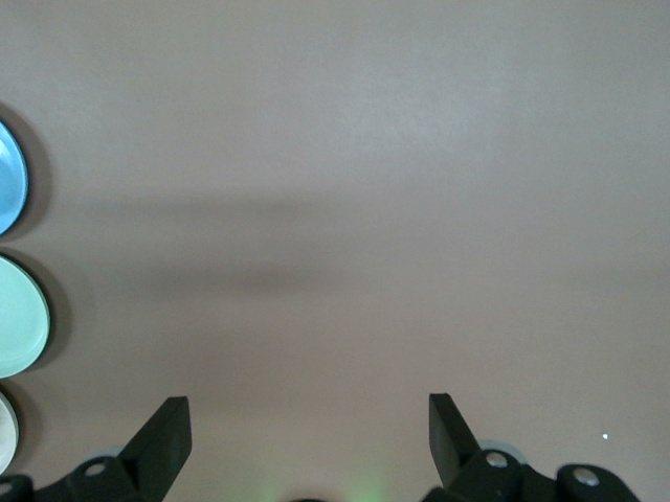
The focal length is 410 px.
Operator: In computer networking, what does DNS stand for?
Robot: Domain Name System
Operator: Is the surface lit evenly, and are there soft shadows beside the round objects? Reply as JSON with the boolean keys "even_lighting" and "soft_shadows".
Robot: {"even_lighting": false, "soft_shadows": true}
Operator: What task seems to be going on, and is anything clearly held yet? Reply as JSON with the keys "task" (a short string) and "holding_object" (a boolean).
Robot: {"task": "possibly handling round, plate-like items on a flat surface", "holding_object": false}
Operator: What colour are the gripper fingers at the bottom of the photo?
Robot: Black
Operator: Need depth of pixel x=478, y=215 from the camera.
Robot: Somewhere near 556 millimeters.
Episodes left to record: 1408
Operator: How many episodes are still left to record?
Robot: 1408 episodes
